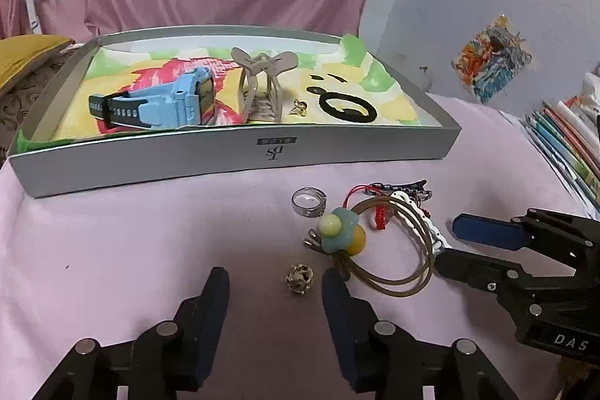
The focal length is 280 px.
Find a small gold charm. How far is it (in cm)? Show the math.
Pixel: (299, 279)
Endpoints: (292, 292), (307, 265)
Size in the image = sqrt((307 - 292)^2 + (292 - 265)^2) = 31 px
Real size ≈ 1.5 cm
Distance = focal length * real size / size in the image = 280 * 1.5 / 31 = 13.5 cm
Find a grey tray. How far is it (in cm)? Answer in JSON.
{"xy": [234, 159], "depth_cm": 16.3}
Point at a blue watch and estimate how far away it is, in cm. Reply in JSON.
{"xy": [161, 103], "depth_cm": 14.9}
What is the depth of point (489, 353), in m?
0.12
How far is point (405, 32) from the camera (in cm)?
114.3
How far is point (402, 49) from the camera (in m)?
1.20
